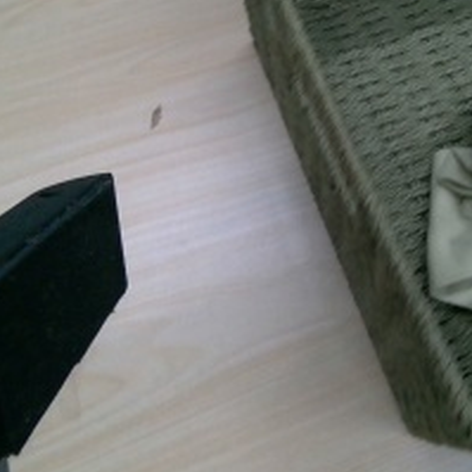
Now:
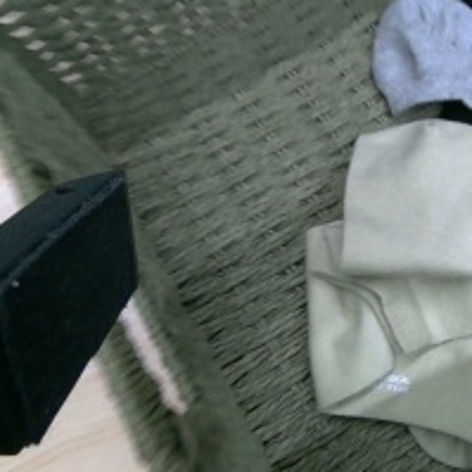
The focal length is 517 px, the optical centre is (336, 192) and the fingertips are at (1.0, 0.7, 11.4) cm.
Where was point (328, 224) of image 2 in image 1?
[456, 147]
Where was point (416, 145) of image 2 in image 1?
out of view
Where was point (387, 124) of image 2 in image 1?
out of view
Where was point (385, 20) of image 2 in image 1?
out of view
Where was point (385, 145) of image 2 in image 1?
out of view
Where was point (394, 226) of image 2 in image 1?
out of view
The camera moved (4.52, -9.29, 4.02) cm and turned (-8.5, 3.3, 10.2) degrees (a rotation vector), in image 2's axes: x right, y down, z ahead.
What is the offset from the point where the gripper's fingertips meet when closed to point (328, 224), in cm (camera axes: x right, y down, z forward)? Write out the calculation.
In image 1: (456, 147)
Lens distortion: small
Corrected for the turn = (456, 147) rotated by (8.5, -3.3, -10.2) degrees = (411, 51)
Disparity in y = 51 - 224 = -173 px
Pixels from centre = 51 - 192 = -141 px
Depth = (focal length · move down - pixels from centre · move ahead) / disparity = (517 · (-9.29) - (-141) · 4.02) / (-173) = (-4802.93 - (-566.82)) / (-173) = -4236.11 / (-173) = 24.5 cm
Right of the camera = (x - centre x) · depth / focal length = (328 - 336) · 24.5 / 517 = -0.4 cm
Down from the camera = (y - centre y) · depth / focal length = (224 - 192) · 24.5 / 517 = 1.5 cm
From the fingertips = (right, down, depth) - fingertips = (-0.4, 1.5, 24.5) - (1.0, 0.7, 11.4) = (-1.4, 0.8, 13.1) cm
Is that point where the fingertips would close? no
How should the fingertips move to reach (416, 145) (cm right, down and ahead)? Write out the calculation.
In image 1: out of view, so can't triangulate
Depth ≈ 23.6 cm
Right of the camera = (x - centre x) · depth / focal length = (416 - 336) · 23.6 / 517 = 3.7 cm
Down from the camera = (y - centre y) · depth / focal length = (145 - 192) · 23.6 / 517 = -2.1 cm
From the fingertips = (right, down, depth) - fingertips = (3.7, -2.1, 23.6) - (1.0, 0.7, 11.4) = (2.7, -2.8, 12.2) cm
Is that point where the fingertips would close? no
